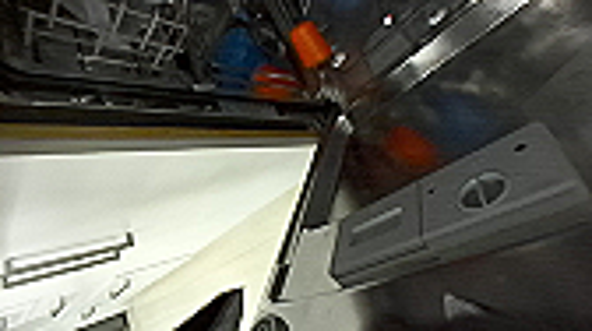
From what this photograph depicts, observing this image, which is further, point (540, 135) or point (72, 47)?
point (72, 47)

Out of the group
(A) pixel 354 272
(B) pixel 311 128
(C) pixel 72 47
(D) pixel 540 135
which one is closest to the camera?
(D) pixel 540 135

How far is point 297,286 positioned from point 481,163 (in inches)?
8.42

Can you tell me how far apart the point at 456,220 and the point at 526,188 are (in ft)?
0.151

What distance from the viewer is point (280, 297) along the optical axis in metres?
0.349

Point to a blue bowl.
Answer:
[234, 51]

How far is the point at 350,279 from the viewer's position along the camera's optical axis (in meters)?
0.280

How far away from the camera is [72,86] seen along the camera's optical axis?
39.7 cm

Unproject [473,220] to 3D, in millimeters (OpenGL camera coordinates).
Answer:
(117, -36, -209)

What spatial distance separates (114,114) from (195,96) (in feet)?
0.423

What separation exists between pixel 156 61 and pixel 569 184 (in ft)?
1.635

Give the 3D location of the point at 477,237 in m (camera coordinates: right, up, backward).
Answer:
(0.123, -0.049, -0.214)

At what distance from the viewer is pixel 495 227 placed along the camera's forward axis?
205 mm

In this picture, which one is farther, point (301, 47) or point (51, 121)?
point (301, 47)

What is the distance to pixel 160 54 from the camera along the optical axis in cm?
47.2

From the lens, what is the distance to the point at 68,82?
392 mm

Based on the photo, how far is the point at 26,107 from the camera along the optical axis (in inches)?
13.95

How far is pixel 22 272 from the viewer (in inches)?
23.73

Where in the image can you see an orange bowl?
(276, 82)
